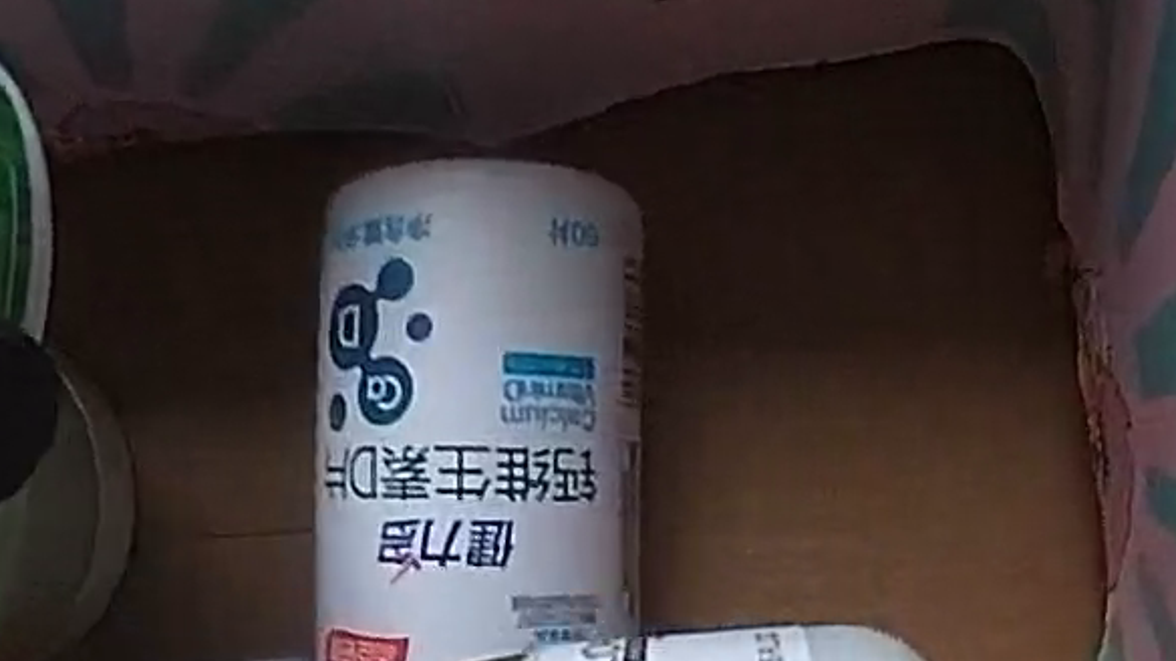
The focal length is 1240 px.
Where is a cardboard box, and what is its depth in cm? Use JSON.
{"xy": [862, 351], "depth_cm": 19.9}
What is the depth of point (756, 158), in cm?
19.9
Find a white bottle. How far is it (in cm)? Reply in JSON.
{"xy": [482, 289], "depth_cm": 16.2}
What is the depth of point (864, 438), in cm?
19.9
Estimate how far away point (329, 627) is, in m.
0.170
